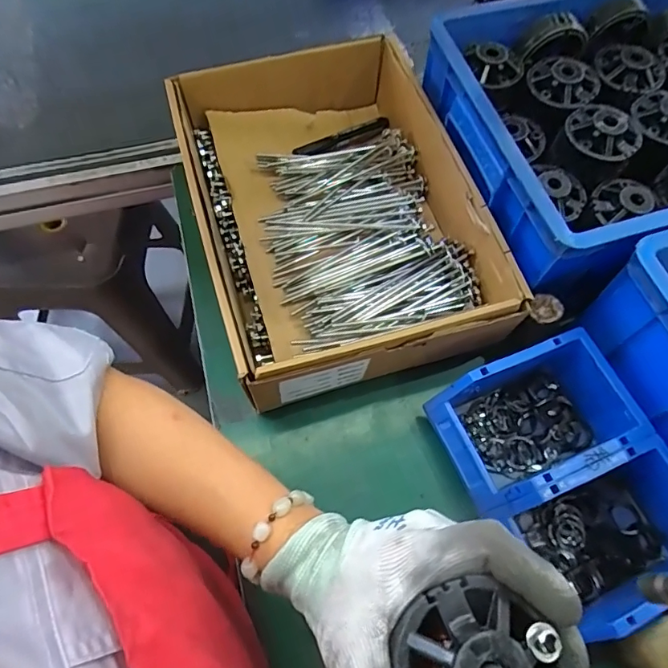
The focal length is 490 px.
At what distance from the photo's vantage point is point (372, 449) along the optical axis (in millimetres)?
483

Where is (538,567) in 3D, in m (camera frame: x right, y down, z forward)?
(0.089, 0.102, 0.214)

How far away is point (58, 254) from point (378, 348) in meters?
0.755

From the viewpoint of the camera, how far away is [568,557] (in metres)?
0.417

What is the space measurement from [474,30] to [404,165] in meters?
0.154

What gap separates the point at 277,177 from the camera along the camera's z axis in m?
0.537

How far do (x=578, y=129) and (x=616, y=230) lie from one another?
0.149m

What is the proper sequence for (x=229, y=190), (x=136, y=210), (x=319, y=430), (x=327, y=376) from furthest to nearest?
(x=136, y=210)
(x=229, y=190)
(x=319, y=430)
(x=327, y=376)

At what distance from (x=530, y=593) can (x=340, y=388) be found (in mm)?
293

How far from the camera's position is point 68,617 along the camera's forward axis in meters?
0.204

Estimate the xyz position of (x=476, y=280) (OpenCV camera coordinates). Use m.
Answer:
(0.143, -0.053, 0.490)

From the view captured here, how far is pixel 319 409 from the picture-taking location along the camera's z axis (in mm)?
484

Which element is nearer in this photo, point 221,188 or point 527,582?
point 527,582

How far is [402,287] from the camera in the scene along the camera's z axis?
482mm

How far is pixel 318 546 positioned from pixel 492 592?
0.309 feet

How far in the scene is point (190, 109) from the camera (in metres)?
0.566

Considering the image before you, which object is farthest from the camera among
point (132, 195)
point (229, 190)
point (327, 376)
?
point (132, 195)

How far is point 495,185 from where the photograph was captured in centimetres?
45.5

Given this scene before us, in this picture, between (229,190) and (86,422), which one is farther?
(229,190)

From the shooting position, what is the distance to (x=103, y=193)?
0.625 m

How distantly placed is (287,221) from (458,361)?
0.228 meters

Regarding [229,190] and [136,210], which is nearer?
[229,190]

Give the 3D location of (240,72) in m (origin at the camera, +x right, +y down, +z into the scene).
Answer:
(-0.104, -0.290, 0.542)
